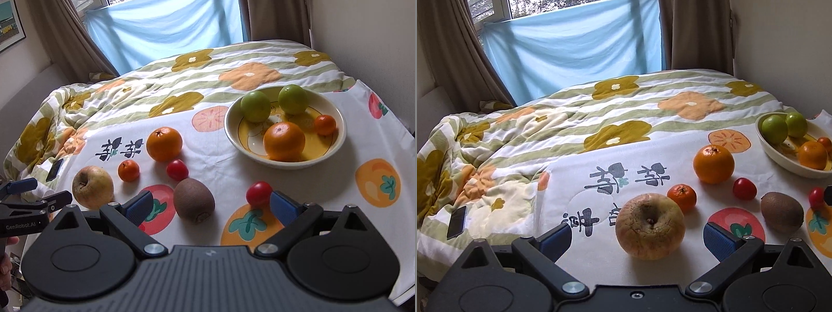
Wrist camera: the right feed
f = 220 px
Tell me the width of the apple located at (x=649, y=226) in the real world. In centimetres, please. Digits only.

6.9

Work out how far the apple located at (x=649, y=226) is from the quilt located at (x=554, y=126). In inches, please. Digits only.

33.7

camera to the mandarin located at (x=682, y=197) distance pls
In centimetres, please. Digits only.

26.2

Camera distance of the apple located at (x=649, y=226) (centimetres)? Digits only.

20.3

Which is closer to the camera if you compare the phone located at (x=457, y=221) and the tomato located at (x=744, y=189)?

tomato

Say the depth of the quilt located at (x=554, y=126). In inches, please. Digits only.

36.0

